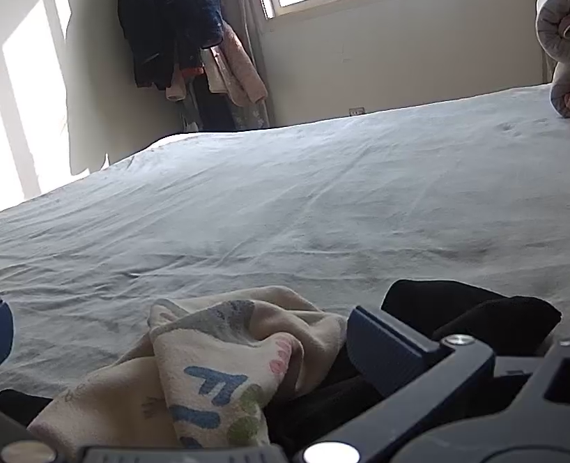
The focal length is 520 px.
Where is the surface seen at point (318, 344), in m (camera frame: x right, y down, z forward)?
(0.022, 0.070, 0.317)

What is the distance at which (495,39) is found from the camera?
222.5 centimetres

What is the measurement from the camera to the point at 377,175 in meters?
0.853

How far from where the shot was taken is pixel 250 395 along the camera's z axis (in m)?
0.183

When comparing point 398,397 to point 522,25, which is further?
point 522,25

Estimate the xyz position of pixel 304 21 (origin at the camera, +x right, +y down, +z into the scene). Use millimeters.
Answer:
(134, -1103, 2601)

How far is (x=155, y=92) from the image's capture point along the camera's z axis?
2.834m

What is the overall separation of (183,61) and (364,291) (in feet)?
7.649

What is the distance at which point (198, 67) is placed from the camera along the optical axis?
2.577 m

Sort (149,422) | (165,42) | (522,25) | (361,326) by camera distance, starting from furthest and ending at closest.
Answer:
(165,42), (522,25), (149,422), (361,326)

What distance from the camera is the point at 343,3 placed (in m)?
2.478

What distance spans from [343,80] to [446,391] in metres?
2.691

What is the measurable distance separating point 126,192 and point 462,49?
6.029 ft

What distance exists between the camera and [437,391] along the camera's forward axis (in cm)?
7.8

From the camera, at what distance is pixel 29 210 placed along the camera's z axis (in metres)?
1.284

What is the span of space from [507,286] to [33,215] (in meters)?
1.165

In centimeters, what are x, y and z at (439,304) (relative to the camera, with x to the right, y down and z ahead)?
(10.6, 5.0, 34.0)

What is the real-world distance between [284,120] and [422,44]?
88.3 centimetres

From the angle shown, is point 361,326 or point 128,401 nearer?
point 361,326

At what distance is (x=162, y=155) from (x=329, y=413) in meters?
1.598

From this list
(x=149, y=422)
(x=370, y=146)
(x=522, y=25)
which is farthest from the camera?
(x=522, y=25)

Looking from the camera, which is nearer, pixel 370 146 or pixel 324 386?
pixel 324 386

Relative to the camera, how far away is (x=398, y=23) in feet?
7.894
